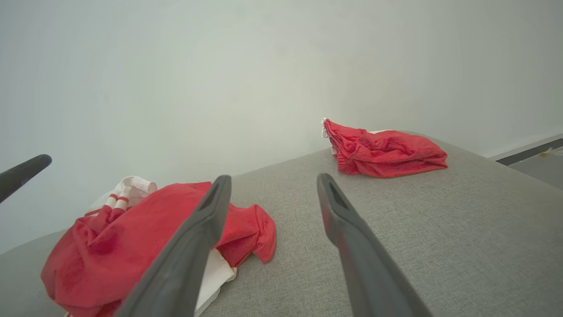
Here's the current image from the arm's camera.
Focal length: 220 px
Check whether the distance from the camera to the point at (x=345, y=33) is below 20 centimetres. no
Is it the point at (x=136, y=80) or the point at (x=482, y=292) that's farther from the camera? the point at (x=136, y=80)
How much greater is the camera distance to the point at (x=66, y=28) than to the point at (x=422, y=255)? 25.8 centimetres
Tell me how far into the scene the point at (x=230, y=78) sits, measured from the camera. 53.8 centimetres
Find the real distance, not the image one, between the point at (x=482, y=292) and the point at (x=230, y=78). 58.3 centimetres
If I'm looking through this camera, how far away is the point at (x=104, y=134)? 55.6 centimetres
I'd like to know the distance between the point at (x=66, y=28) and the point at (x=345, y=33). 66.0 centimetres
